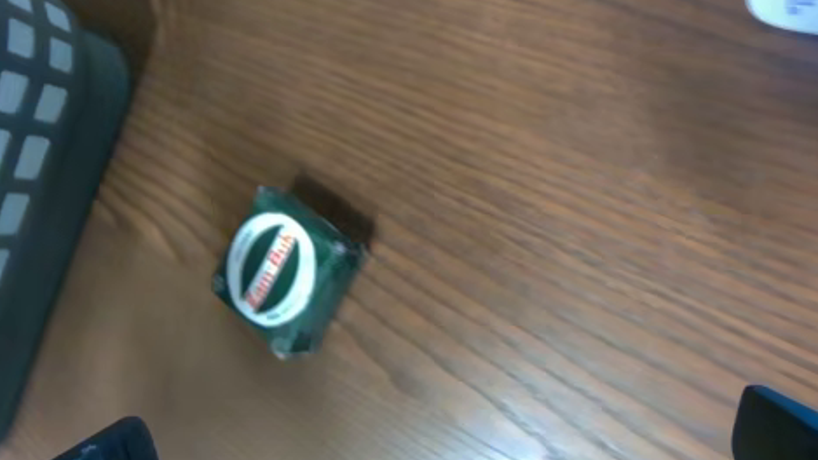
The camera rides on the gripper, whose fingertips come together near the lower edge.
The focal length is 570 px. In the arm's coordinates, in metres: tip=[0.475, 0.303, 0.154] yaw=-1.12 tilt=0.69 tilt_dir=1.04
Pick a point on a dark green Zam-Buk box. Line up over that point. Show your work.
Dark green Zam-Buk box: at (285, 274)
Where the gripper would land: (586, 377)
Offset right in the image: about -0.137 m
Offset up in the image: about 0.045 m
Image right, in the arm's axes = (cos(yaw), sin(yaw)) = (cos(-1.12), sin(-1.12)) = (0.436, -0.900)
Image up, in the arm's axes = (-sin(yaw), cos(yaw)) = (0.900, 0.436)
Move = offset right * image right + offset up * image up = -0.137 * (0.436, -0.900) + 0.045 * (0.900, 0.436) = (-0.019, 0.143) m
Target = tip + move = (0.475, 0.303) + (-0.019, 0.143) = (0.456, 0.446) m
Distance to move = sqrt((-0.019)^2 + 0.143^2) = 0.144 m
Already lined up (within 0.02 m)? 0.144 >= 0.02, so no
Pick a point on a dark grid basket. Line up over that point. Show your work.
Dark grid basket: at (2, 86)
Where the gripper would land: (586, 377)
Offset right in the image: about -0.275 m
Offset up in the image: about 0.141 m
Image right, in the arm's axes = (cos(yaw), sin(yaw)) = (cos(-1.12), sin(-1.12)) = (0.436, -0.900)
Image up, in the arm's axes = (-sin(yaw), cos(yaw)) = (0.900, 0.436)
Move = offset right * image right + offset up * image up = -0.275 * (0.436, -0.900) + 0.141 * (0.900, 0.436) = (0.007, 0.309) m
Target = tip + move = (0.475, 0.303) + (0.007, 0.309) = (0.482, 0.612) m
Distance to move = sqrt(0.007^2 + 0.309^2) = 0.309 m
Already lined up (within 0.02 m)? 0.309 >= 0.02, so no
